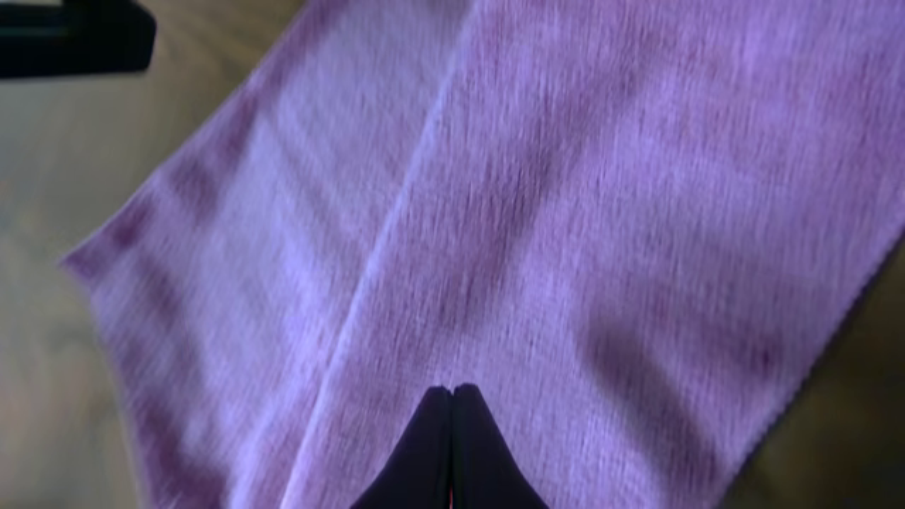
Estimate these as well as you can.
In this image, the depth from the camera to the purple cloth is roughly 4.7 inches.
